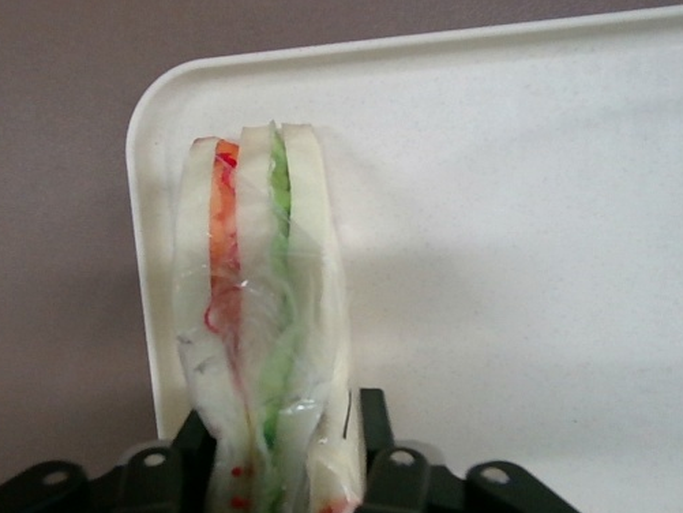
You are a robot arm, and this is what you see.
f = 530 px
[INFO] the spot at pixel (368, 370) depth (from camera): 0.206 m.
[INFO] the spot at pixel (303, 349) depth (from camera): 0.128 m.
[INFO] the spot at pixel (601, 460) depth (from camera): 0.200 m.
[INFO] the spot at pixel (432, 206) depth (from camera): 0.195 m.
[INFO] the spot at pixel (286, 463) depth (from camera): 0.124 m.
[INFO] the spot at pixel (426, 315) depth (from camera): 0.200 m.
